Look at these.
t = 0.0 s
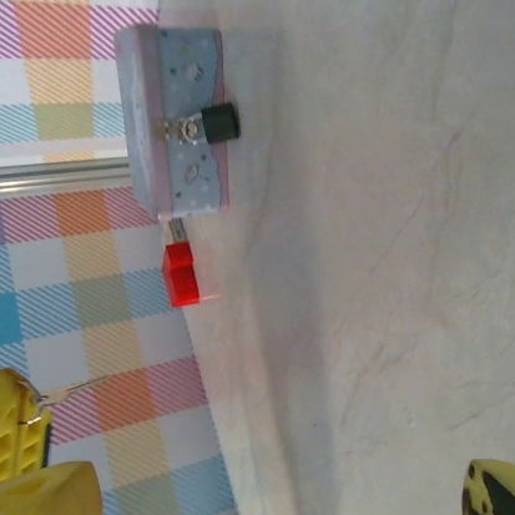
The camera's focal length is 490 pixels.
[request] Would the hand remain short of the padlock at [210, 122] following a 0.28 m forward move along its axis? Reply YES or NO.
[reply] YES
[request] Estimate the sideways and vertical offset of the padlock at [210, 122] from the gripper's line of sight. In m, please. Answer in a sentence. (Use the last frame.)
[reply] Getting the TCP in line with the padlock at [210, 122] takes 0.059 m to the left and 0.023 m up.
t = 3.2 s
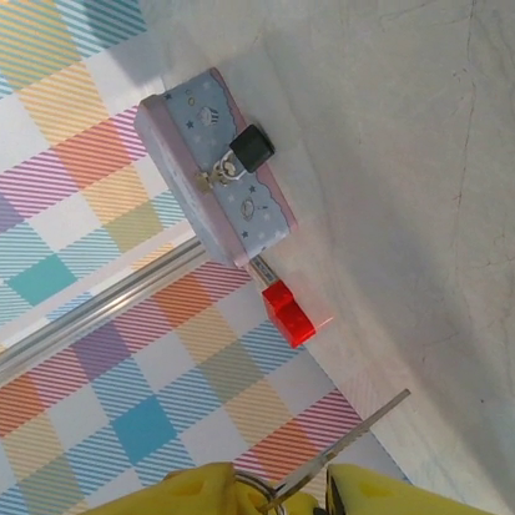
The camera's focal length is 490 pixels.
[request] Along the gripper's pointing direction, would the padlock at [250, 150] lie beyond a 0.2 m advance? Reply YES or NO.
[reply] YES
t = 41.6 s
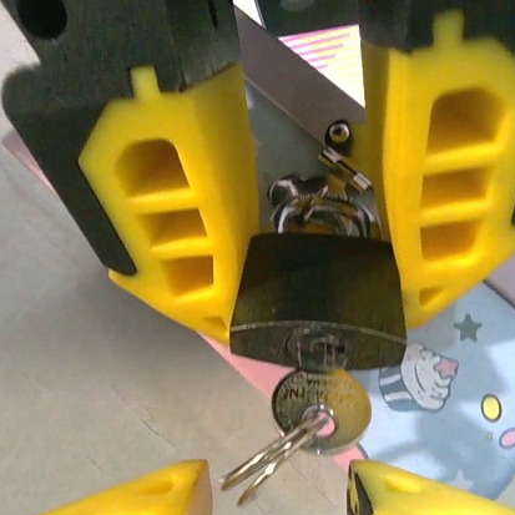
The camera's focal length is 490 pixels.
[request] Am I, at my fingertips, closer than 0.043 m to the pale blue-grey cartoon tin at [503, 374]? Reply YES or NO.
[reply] NO
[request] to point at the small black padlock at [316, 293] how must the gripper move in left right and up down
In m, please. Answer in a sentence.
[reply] The planar move that aligns the end effector with the small black padlock at [316, 293] is 0.007 m to the right and 0.033 m up.
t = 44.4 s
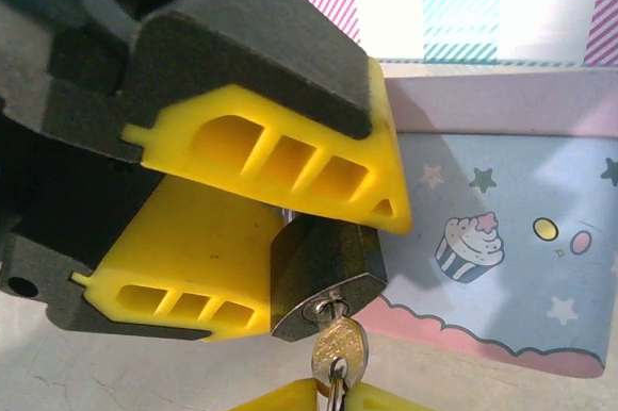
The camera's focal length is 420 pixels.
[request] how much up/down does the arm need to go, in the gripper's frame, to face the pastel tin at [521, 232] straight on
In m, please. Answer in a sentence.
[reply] In the tool frame, the up-or-down offset from the tool line to the pastel tin at [521, 232] is 0.030 m up.
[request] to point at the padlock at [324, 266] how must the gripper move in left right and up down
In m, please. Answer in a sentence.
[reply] The gripper is lined up with the padlock at [324, 266] once it moves 0.002 m to the left and 0.026 m up.
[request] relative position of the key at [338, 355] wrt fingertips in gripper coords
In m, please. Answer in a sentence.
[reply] The arm brings its fingertips to the key at [338, 355] by translating the gripper 0.001 m to the right, 0.013 m up and 0.001 m forward.
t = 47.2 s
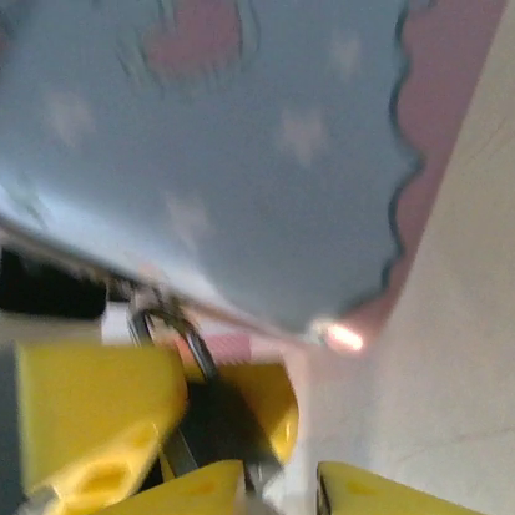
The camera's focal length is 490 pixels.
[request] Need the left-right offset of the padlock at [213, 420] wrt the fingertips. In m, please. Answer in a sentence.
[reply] Seen from the wrist camera, the padlock at [213, 420] is offset from the fingertips by 0.015 m to the left.
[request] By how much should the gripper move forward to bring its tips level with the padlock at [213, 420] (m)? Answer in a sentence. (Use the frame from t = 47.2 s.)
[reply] Depth-wise, along the approach, the padlock at [213, 420] lies in front of the fingers by 0.018 m.
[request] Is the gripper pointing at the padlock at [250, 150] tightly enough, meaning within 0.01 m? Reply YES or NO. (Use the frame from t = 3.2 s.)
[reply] NO
